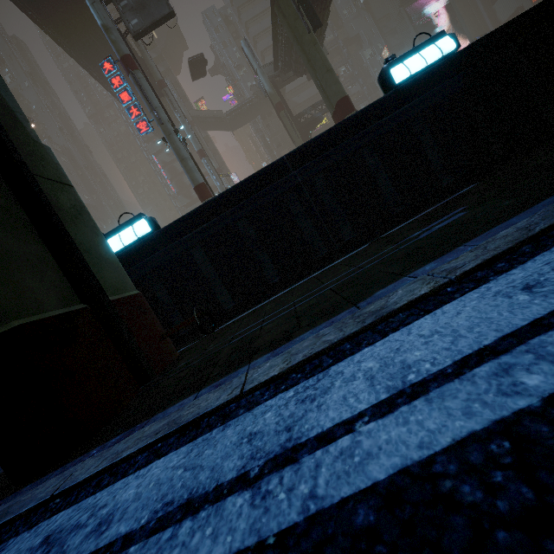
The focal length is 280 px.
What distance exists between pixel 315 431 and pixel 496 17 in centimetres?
10242

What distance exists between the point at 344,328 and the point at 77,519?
1500 millimetres

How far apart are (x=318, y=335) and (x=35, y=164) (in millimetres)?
4171

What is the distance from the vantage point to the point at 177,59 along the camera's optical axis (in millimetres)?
64938

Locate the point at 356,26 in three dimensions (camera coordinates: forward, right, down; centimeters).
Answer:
(5472, 1565, -4950)

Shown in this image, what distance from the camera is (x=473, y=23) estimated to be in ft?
231

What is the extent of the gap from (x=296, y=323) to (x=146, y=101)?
2062 cm

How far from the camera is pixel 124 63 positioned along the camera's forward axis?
17.2m

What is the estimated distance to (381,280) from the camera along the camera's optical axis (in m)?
2.16

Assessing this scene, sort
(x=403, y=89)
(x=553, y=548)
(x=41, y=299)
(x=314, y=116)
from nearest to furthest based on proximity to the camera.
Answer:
(x=553, y=548) < (x=41, y=299) < (x=403, y=89) < (x=314, y=116)

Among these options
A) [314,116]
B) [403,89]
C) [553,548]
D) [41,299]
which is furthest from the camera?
[314,116]

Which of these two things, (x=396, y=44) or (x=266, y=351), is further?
(x=396, y=44)

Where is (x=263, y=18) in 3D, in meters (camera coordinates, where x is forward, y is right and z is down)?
(52.50, -2.54, -48.97)

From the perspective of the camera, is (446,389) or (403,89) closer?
(446,389)

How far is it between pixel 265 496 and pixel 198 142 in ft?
122

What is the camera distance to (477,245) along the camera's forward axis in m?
1.73

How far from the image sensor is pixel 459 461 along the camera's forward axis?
1.88 feet

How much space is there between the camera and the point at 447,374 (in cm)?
82

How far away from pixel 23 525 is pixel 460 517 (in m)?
2.20

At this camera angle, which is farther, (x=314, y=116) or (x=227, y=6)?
(x=227, y=6)

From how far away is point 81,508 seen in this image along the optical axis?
4.35 ft

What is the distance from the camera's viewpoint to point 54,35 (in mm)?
26469

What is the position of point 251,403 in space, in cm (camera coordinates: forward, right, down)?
(141, -13, 65)
